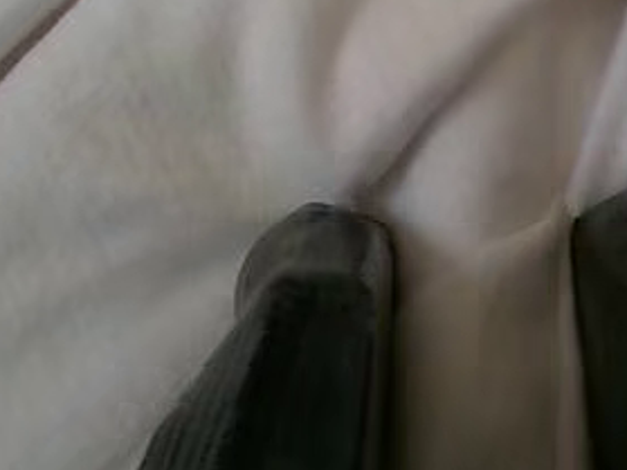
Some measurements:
> So how far away from us is the spot at (196, 293) in this picture in inches? Number only.
3.7
> Where along the depth axis is the spot at (304, 201), counting from the camera in inches? Number only.
3.8
> Quick one: depth of the spot at (616, 32) in inches? Number only.
3.8
> I'd like the distance from the camera to the spot at (52, 340). I need it in inches. Number only.
3.6
> From this vantage point, how far off is the spot at (129, 282) in inches? Number only.
3.7
> Not the pixel distance, the real one: how far is the spot at (522, 102) from the spot at (52, 340) in inches? Number only.
2.1
> Depth of the spot at (484, 342) from the viewer in inches? Number only.
3.6
